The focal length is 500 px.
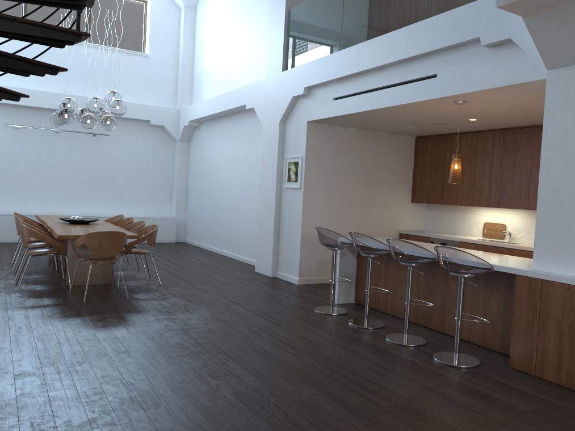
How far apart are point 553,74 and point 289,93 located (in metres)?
4.39

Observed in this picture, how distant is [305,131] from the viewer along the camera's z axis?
25.2 ft

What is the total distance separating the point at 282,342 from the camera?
471 centimetres

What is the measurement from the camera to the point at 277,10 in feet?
27.4

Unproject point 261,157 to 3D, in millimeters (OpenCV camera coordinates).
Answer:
(-441, -995, 8690)

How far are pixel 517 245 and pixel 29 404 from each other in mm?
6025

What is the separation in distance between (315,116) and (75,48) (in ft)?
23.5

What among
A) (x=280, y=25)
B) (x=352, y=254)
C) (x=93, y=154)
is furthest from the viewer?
(x=93, y=154)

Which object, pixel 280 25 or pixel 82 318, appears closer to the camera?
pixel 82 318

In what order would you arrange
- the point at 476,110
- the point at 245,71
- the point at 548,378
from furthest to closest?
the point at 245,71 > the point at 476,110 > the point at 548,378

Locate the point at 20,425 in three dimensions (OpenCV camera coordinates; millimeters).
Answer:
(-1516, 1189, 2856)

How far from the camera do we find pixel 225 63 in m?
10.9

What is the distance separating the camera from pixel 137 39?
1263 cm

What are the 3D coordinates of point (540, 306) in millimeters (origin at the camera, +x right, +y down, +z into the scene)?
(2057, 742, 4098)

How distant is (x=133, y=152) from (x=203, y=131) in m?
1.91

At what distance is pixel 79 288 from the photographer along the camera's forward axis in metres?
6.58

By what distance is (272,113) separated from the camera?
839cm

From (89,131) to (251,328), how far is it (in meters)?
8.59

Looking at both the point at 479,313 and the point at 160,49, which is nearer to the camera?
the point at 479,313

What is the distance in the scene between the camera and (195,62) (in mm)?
12602

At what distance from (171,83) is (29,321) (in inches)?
355

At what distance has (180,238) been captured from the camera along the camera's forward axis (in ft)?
42.2
